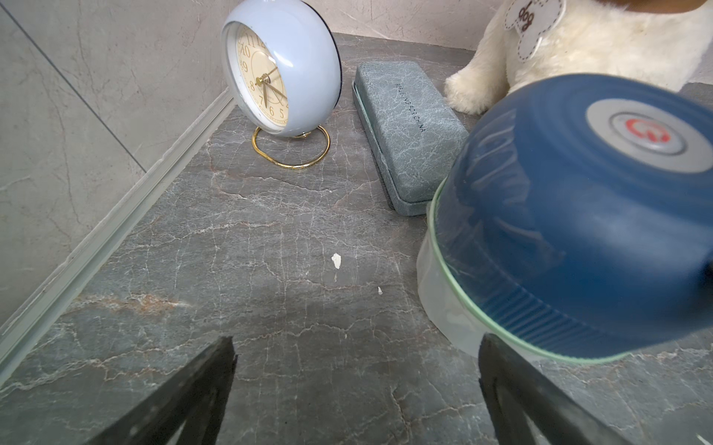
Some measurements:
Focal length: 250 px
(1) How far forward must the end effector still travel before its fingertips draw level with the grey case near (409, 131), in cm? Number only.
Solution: 13.9
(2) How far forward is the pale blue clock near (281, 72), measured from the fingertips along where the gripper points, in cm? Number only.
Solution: 12.5
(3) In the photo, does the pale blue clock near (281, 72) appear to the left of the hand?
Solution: Yes
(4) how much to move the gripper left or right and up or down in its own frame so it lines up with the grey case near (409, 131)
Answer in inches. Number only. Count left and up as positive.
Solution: -1.7, 2.1
